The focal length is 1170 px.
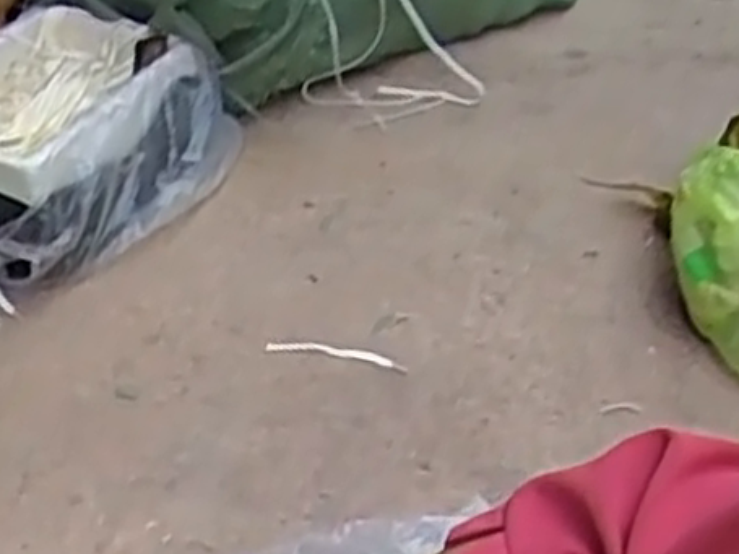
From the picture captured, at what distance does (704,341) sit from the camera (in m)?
1.226

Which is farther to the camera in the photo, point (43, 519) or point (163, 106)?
point (163, 106)

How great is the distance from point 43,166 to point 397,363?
45.4 cm

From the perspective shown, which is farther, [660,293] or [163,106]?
[163,106]

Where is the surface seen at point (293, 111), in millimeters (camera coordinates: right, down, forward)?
(-108, -235, 1666)

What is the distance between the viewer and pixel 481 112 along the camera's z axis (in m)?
1.642

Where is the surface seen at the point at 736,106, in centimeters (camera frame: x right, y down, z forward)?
(53.1, -24.7, 164.8)

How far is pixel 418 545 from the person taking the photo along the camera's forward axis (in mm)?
1047

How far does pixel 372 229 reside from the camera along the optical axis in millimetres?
1460

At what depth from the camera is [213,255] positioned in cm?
144.4

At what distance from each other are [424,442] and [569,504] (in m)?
0.753

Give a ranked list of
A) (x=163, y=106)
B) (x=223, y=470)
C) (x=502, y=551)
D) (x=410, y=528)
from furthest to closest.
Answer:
(x=163, y=106), (x=223, y=470), (x=410, y=528), (x=502, y=551)

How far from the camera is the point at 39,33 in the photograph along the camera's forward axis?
1549 mm

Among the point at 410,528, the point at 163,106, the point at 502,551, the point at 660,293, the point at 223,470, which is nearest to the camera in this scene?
the point at 502,551

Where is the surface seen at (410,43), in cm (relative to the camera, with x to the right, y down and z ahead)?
(6.0, -34.6, 172.2)

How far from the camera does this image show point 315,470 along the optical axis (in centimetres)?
115.3

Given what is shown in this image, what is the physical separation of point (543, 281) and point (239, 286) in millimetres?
359

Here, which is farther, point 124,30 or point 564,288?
point 124,30

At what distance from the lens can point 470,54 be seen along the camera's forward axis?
5.822 ft

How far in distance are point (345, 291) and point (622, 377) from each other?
35.2cm

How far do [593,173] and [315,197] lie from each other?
0.359 m

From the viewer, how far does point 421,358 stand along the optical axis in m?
1.260

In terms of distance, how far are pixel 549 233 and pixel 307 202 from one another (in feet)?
1.036
